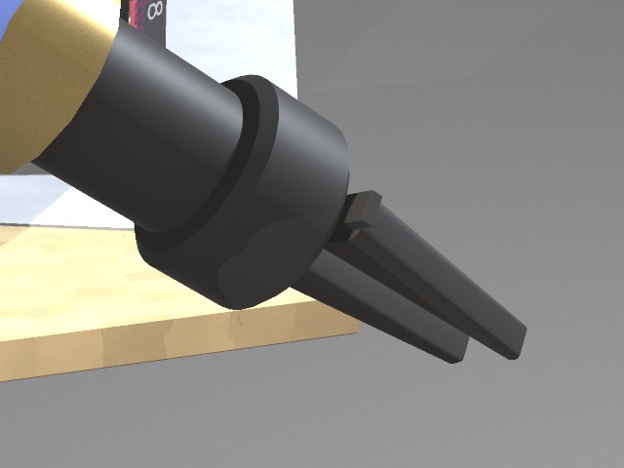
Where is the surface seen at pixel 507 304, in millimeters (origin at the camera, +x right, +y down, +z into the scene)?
(238, 86, 2091)

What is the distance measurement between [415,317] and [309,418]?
114.1 centimetres

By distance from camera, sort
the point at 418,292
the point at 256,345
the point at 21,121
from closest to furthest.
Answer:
the point at 21,121
the point at 418,292
the point at 256,345

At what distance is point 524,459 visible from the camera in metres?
1.815

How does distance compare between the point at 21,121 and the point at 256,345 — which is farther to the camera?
the point at 256,345

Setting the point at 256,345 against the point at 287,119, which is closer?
the point at 287,119

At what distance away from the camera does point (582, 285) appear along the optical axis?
214.4cm

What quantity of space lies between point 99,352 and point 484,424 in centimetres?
103.1

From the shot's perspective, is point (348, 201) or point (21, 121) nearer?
point (21, 121)

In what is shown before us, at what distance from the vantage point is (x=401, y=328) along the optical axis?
0.723m

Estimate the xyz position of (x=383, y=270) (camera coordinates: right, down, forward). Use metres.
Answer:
(0.028, 0.014, 0.660)

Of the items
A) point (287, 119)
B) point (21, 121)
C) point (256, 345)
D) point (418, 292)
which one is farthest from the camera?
point (256, 345)

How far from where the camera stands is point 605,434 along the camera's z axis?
73.41 inches

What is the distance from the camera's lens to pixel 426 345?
732 millimetres

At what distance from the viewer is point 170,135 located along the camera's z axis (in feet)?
1.990

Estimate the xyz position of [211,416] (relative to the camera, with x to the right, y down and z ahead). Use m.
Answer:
(-0.109, 0.197, 1.848)

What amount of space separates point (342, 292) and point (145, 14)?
13.51 inches

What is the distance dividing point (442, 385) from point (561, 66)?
964mm

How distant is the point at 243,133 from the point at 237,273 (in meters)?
0.052

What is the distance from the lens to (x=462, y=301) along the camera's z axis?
2.242ft

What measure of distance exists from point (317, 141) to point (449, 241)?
5.234 ft

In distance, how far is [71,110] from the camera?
0.577 meters

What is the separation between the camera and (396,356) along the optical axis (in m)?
1.975
